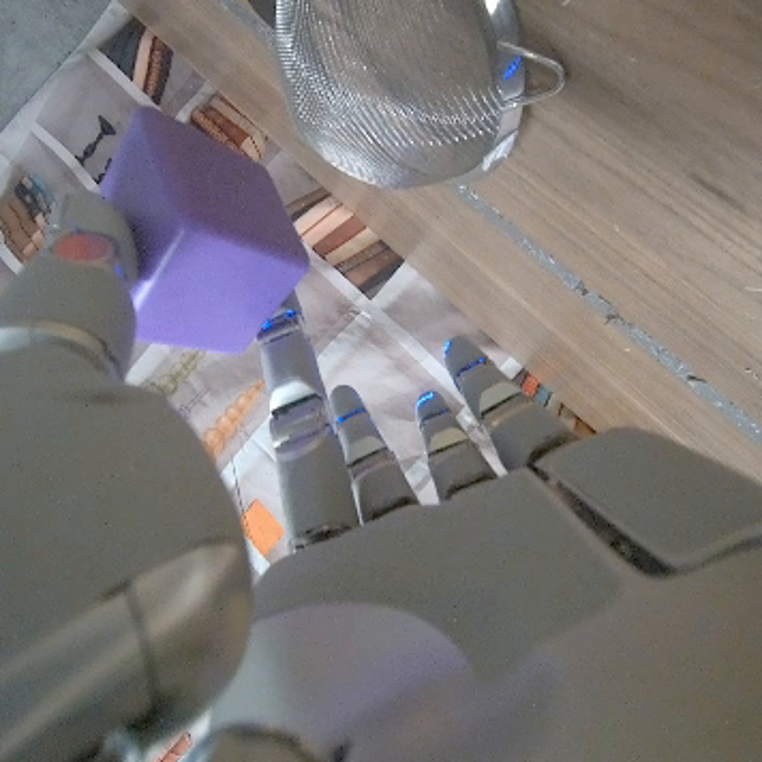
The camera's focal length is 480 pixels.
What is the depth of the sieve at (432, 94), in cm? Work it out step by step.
Physical size ≈ 11.9 cm
Opposite edges: (285, 94), (555, 94)
Size in the image = 555 − 285 = 270 px
Distance from the camera = focal length × physical size ÷ size in the image = 480 × 11.9 ÷ 270 = 21.2 cm
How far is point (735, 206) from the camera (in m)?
0.176
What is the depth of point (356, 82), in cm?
20.4
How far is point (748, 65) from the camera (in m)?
0.137
